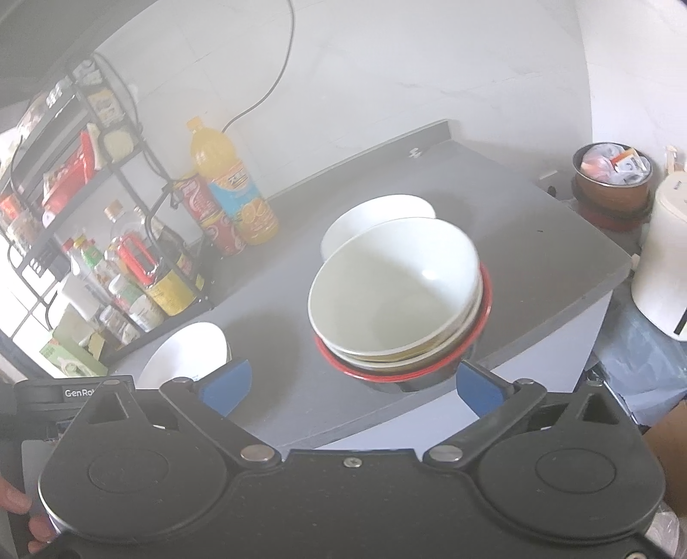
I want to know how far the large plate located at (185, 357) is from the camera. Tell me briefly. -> About 17.4 inches from the camera.
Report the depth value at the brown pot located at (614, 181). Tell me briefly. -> 21.0 inches or so.
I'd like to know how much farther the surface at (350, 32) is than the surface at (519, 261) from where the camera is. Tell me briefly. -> The gap is 4.9 inches.
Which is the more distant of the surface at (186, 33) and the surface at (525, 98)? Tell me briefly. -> The surface at (525, 98).
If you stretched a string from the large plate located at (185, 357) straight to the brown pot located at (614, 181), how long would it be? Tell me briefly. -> Roughly 37.3 inches in a straight line.
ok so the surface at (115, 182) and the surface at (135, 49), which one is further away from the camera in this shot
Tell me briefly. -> The surface at (115, 182) sits farther back.
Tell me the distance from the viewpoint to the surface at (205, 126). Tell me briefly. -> I'd say 20.6 inches.
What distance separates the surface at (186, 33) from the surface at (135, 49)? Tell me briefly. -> It comes to 4.3 inches.
